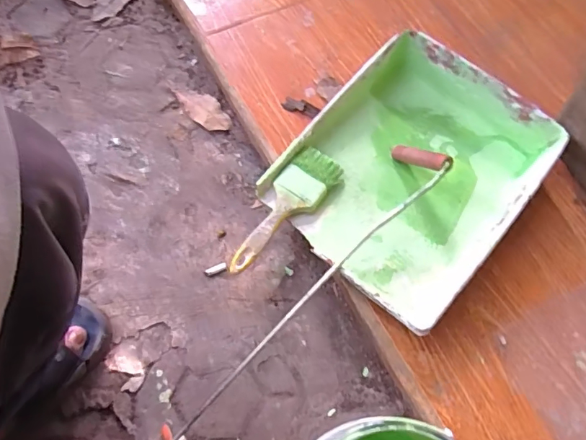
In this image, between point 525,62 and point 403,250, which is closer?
point 403,250

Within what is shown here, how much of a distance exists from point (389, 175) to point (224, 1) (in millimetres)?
425

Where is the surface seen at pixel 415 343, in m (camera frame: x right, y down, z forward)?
(0.154, 0.155, 0.596)

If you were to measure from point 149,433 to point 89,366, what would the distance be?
0.108m

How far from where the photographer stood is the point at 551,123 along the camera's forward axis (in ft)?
2.139

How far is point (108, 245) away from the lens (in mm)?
644

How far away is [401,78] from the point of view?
0.731 meters

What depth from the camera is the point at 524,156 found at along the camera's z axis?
28.01 inches

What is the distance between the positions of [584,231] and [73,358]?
2.310 ft

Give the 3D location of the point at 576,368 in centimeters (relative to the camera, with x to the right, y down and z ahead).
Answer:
(35.8, 18.8, 60.3)

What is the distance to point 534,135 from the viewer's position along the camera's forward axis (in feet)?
2.257

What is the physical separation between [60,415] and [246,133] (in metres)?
0.455

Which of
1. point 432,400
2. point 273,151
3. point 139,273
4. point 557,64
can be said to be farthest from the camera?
point 557,64

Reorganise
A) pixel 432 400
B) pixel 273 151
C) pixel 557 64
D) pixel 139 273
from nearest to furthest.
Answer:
pixel 432 400, pixel 139 273, pixel 273 151, pixel 557 64

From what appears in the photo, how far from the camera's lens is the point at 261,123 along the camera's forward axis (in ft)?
2.335

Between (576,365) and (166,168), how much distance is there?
0.614m

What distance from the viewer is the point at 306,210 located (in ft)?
1.997

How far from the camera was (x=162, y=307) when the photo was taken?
24.25 inches

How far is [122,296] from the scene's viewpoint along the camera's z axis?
2.030 feet

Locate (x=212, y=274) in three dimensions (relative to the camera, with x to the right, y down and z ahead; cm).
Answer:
(-11.0, 7.4, 63.7)

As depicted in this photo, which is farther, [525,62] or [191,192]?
[525,62]

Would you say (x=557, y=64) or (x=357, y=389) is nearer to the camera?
(x=357, y=389)

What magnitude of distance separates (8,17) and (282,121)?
0.531 m
